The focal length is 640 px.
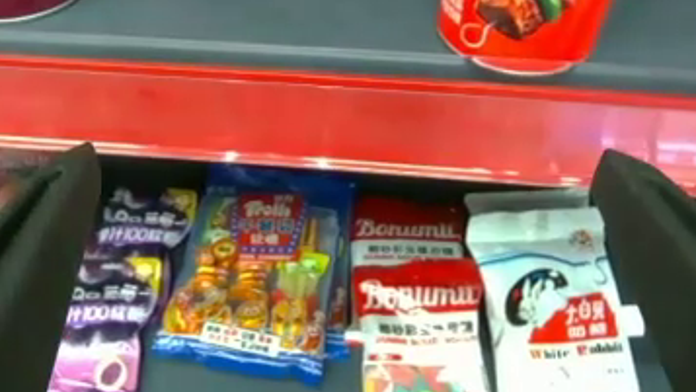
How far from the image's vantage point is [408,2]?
288 mm

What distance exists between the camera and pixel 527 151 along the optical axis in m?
0.261

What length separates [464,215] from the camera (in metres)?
0.702

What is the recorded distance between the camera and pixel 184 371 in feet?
1.911

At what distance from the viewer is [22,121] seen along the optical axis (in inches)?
10.55

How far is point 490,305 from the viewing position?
23.91 inches

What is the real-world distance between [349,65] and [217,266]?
1.328 feet

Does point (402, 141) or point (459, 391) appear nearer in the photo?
point (402, 141)

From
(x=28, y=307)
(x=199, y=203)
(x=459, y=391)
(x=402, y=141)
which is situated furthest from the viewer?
(x=199, y=203)

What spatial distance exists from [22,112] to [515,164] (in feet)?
0.680

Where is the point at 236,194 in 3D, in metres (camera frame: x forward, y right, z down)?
(0.678, -0.119, -0.001)

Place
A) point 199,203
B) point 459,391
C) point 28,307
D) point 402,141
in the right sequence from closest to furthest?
1. point 28,307
2. point 402,141
3. point 459,391
4. point 199,203

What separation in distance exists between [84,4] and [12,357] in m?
0.233

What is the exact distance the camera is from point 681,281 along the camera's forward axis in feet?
0.342

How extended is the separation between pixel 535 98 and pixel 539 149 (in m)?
0.021

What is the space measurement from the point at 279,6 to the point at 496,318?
0.411 metres

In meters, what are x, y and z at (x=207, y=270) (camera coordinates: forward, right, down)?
(0.622, -0.138, 0.073)

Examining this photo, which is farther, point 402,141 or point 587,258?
point 587,258

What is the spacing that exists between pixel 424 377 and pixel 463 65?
1.274ft

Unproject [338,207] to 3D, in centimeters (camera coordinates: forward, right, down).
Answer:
(68.5, -1.2, 1.3)

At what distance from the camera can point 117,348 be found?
1.923 ft

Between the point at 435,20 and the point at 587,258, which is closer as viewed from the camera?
the point at 435,20

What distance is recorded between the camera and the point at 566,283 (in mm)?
608
